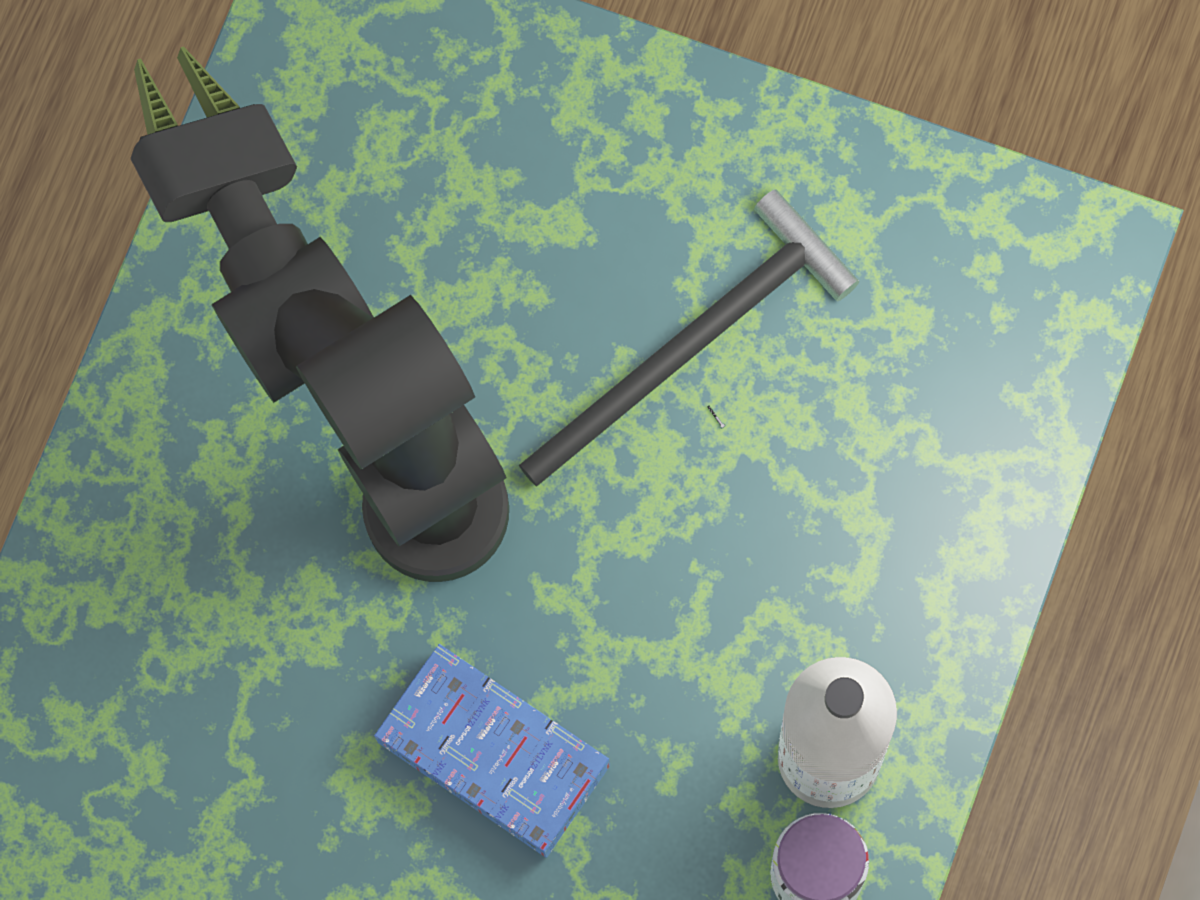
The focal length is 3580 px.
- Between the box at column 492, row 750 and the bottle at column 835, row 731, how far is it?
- 0.36 m
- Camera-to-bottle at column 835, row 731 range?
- 2.77 m
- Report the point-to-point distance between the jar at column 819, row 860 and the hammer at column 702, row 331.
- 0.49 m
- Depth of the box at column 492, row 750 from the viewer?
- 3.01 m
